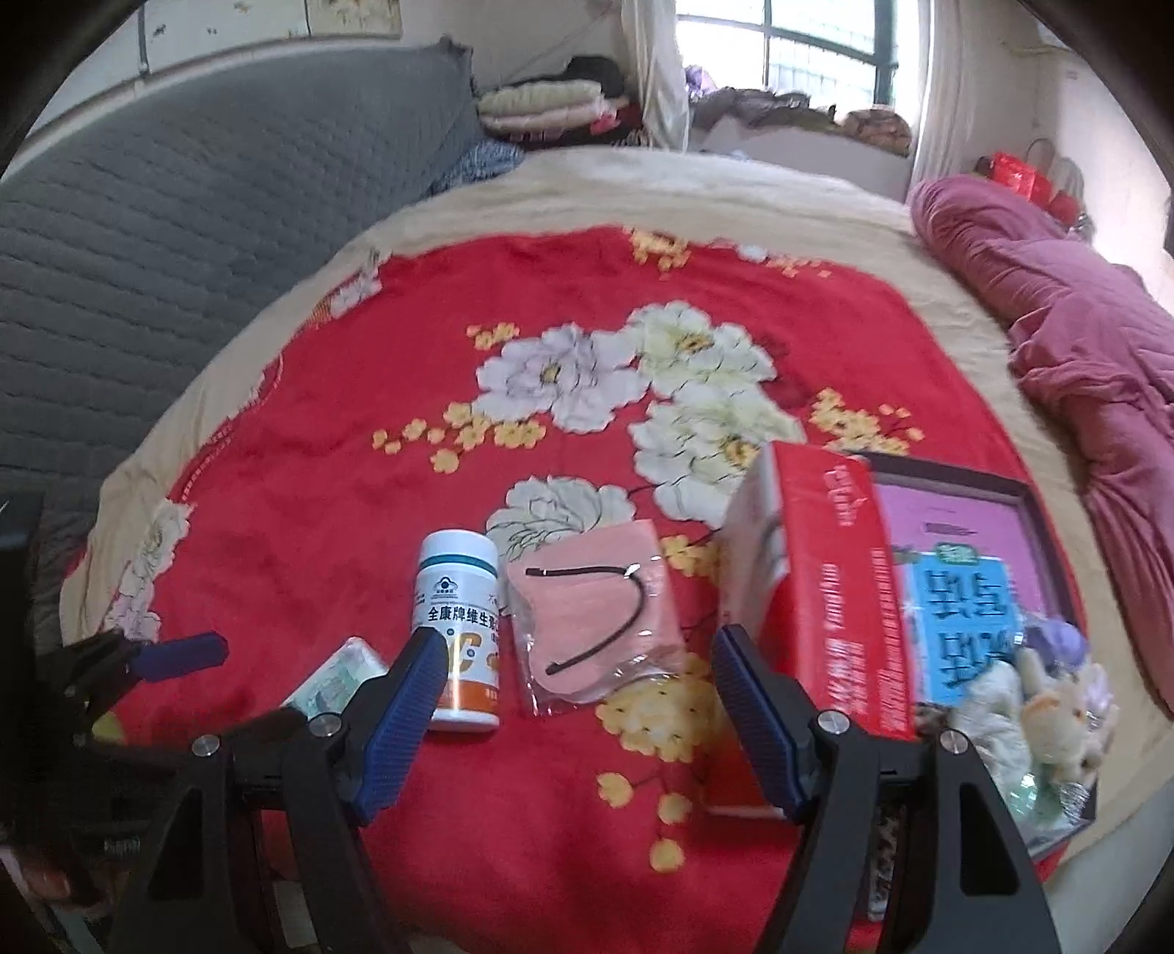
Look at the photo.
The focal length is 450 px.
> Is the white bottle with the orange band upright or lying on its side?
The bottle is standing upright.
> Would you say the pink mask near (595,617) is wider than 20 cm? Yes or no?
no
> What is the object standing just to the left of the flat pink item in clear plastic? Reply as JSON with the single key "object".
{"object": "bottle"}
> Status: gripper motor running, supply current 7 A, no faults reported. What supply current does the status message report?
7 A
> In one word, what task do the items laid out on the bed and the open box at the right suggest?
Sorting
